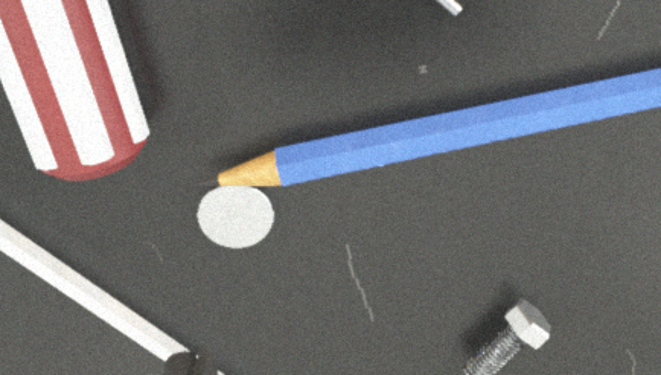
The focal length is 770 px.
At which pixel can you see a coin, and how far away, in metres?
(235,215), 0.202 metres

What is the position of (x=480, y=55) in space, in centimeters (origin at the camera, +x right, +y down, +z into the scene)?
(3.7, -3.2, 18.3)

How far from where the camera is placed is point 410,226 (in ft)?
0.68

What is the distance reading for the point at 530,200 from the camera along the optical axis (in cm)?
20.3

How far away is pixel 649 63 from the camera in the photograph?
184mm

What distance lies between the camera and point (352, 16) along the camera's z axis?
17.9cm

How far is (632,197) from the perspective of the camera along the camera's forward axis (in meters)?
0.20

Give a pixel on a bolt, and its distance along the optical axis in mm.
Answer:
[509,340], 215 mm

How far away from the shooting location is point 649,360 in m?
0.23

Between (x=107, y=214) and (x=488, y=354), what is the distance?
4.32 inches

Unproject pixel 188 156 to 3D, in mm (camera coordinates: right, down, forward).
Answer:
(-35, -8, 196)

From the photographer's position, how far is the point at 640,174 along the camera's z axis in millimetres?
200

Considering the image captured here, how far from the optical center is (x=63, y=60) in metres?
0.16

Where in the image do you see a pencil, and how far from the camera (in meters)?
(489, 122), 0.181 meters
